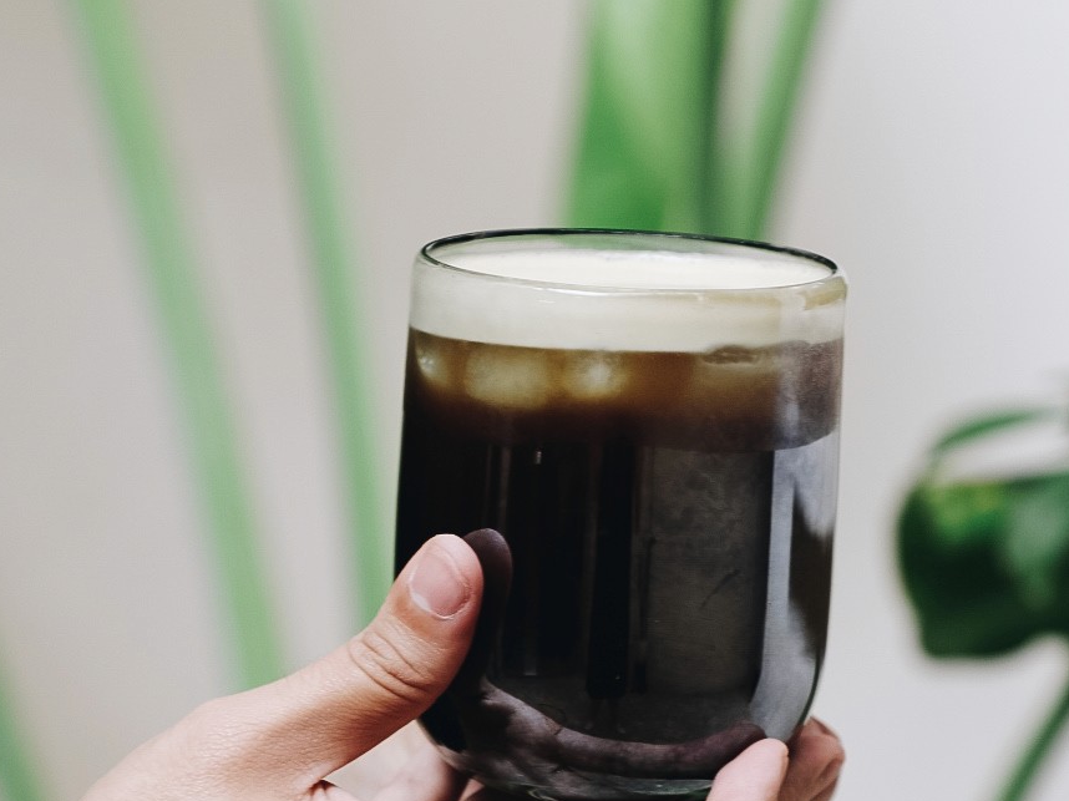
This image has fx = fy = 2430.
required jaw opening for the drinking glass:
8 cm
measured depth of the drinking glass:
42 cm
